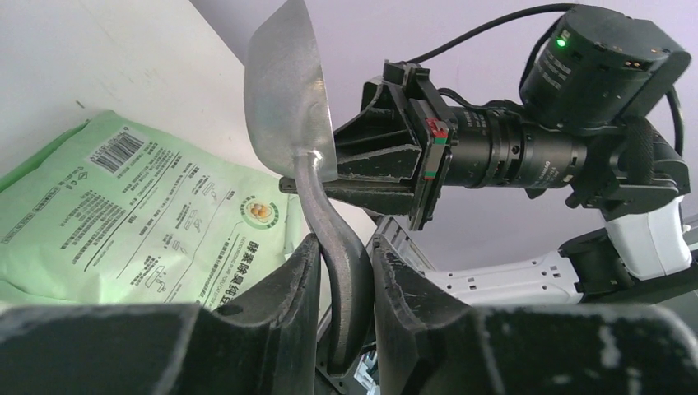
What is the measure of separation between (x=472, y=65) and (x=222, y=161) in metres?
0.440

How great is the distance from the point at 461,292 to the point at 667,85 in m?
0.310

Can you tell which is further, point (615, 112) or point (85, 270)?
point (85, 270)

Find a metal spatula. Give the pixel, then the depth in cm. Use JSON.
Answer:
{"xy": [289, 91], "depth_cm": 15.9}

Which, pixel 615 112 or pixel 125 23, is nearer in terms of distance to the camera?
pixel 615 112

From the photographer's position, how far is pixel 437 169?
8.12 inches

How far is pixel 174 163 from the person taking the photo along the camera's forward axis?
41.4 centimetres

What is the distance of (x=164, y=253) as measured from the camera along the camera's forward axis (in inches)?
13.60

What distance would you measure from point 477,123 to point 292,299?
0.623 feet

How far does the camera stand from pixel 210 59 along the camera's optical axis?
2.110ft

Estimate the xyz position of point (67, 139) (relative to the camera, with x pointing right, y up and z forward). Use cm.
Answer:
(-30.2, 6.3, 37.2)

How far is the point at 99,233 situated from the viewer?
1.037 feet

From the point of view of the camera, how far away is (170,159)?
414 mm

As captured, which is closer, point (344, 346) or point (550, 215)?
point (344, 346)

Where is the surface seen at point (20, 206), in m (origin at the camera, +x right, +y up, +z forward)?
(-0.281, -0.007, 0.297)

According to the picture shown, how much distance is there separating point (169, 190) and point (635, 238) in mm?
491

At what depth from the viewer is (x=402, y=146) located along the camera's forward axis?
19.6cm

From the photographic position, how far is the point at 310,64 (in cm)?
15.7
